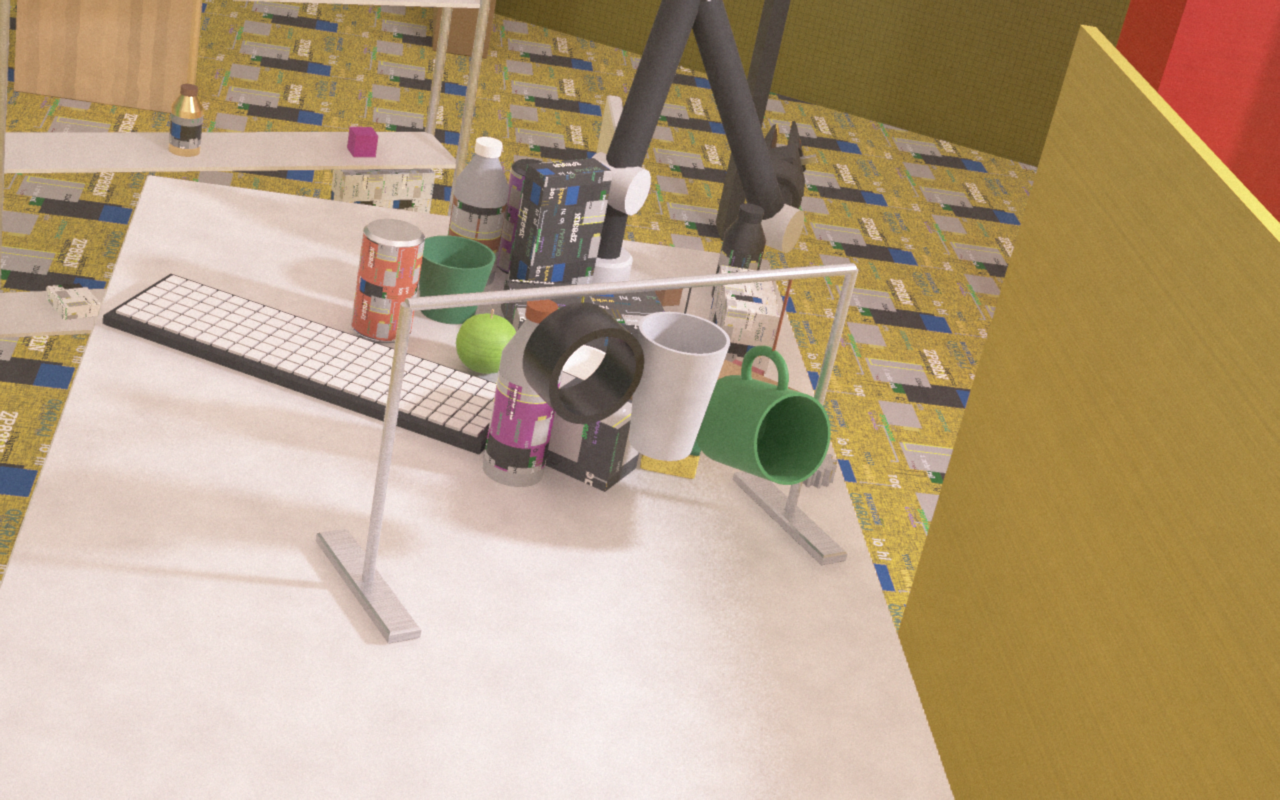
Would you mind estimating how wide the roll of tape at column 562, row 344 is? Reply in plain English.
It's about 0.1 m across.
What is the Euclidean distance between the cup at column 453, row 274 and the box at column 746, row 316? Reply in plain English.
It comes to 0.3 m.
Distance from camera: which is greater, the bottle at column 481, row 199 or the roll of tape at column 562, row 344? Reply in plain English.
The bottle is further away.
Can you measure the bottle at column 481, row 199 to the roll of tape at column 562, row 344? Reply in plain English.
Close to 0.6 m.
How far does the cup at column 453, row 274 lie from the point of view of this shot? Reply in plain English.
It's roughly 2.1 m from the lens.
